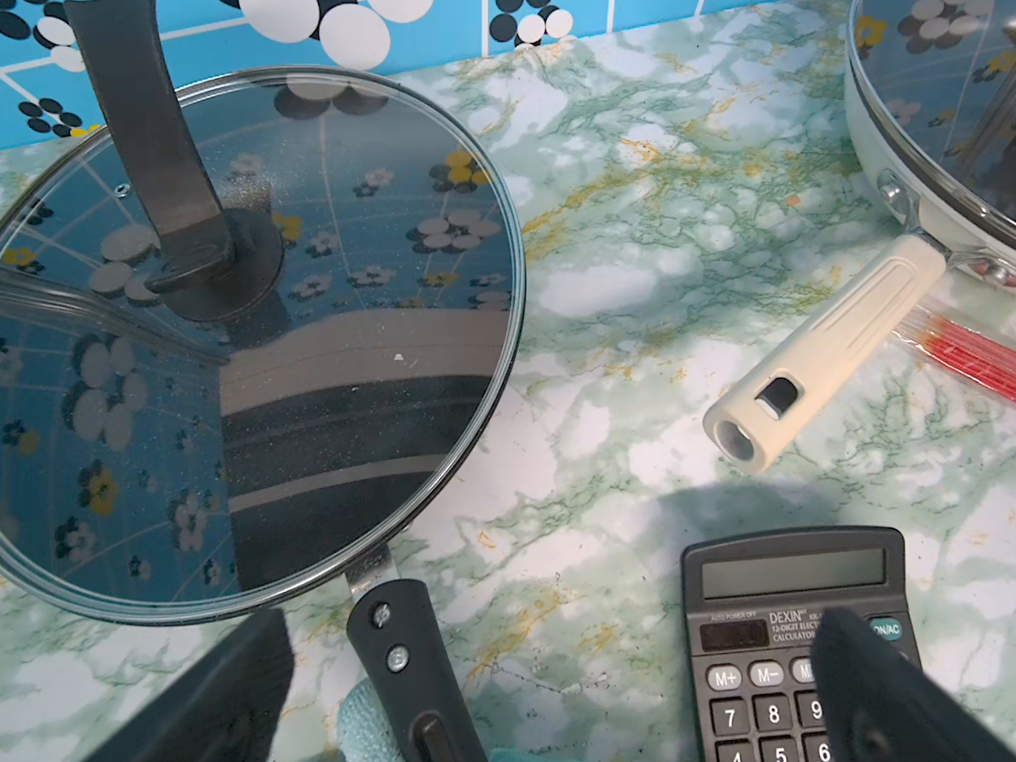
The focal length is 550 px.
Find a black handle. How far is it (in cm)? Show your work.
Position in the image: (393, 627)
Edges: (394, 734), (466, 707)
Span in pixels = √((466 − 394)² + (734 − 707)²) = 77 px
True span ≈ 2.9 cm
Distance = focal length × true span / span in pixels = 550 × 2.9 / 77 = 20.7 cm
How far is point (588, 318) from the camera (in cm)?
38.9
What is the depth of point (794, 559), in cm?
28.6
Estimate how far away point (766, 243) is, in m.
0.41
